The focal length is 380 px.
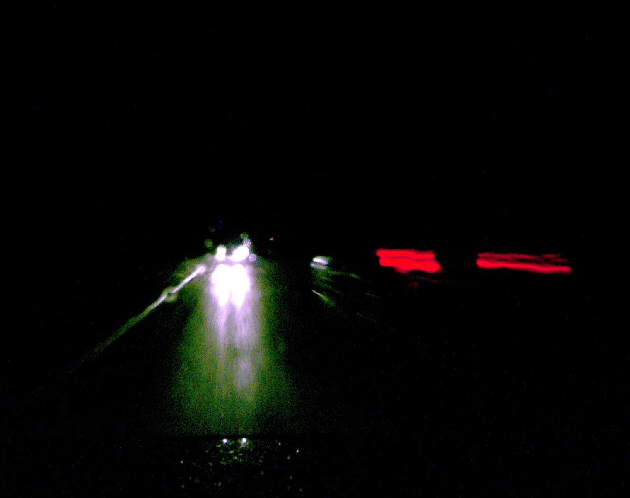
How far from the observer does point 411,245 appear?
565 cm

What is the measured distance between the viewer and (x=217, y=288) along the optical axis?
13633 millimetres

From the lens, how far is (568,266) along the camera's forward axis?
4771 mm

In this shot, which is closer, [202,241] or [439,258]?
[439,258]

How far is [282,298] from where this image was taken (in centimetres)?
1112

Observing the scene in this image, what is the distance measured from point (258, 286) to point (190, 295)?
325 centimetres

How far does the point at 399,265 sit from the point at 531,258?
168cm

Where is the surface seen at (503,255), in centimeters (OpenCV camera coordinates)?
(195, 7, 453)

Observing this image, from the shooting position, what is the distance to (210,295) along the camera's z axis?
39.3 ft

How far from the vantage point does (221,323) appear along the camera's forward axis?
7.67 meters

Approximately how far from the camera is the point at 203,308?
9.64 meters

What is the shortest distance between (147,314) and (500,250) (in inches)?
280

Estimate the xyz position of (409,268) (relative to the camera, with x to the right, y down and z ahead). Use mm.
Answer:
(1271, 266, 5656)

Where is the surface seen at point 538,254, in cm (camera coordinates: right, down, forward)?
(235, 5, 469)

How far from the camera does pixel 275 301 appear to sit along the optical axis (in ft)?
35.0

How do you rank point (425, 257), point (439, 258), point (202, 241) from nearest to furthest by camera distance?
point (439, 258), point (425, 257), point (202, 241)

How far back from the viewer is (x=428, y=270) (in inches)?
203

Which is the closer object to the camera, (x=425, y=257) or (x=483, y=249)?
(x=483, y=249)

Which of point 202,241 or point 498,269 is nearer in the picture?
point 498,269

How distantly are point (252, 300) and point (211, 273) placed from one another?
1066 centimetres

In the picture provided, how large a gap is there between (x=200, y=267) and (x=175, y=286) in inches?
418

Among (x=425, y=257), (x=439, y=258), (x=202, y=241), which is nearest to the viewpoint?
(x=439, y=258)

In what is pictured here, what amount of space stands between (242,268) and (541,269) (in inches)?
865
